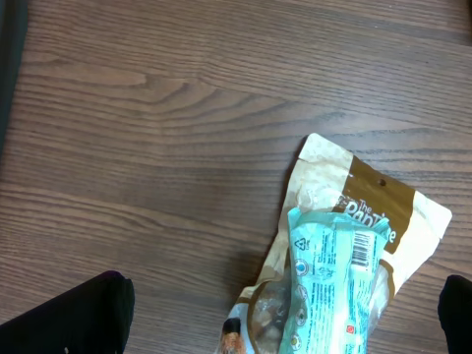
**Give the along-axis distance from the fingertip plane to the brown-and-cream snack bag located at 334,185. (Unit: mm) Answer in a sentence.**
The remaining forward travel before the fingers are even with the brown-and-cream snack bag located at 334,185 is 162 mm.

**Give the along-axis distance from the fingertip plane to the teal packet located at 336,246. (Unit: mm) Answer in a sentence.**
The remaining forward travel before the fingers are even with the teal packet located at 336,246 is 125 mm.

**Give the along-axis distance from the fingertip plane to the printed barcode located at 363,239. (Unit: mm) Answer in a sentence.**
The remaining forward travel before the fingers are even with the printed barcode located at 363,239 is 128 mm.

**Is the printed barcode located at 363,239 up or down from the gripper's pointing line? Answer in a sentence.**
In the gripper's own frame, pointing straight at the printed barcode located at 363,239 requires the gripper to move down.

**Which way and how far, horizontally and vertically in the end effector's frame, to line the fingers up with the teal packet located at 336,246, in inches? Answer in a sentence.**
In the gripper frame, pointing the fingers straight at the teal packet located at 336,246 calls for a shift of 1.7 in right and 3.2 in down.

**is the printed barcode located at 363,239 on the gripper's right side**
yes

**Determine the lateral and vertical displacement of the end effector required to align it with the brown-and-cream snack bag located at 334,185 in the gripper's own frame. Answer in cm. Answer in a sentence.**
Aligning the claw with the brown-and-cream snack bag located at 334,185 in the gripper frame takes 4.5 cm right and 4.8 cm down.

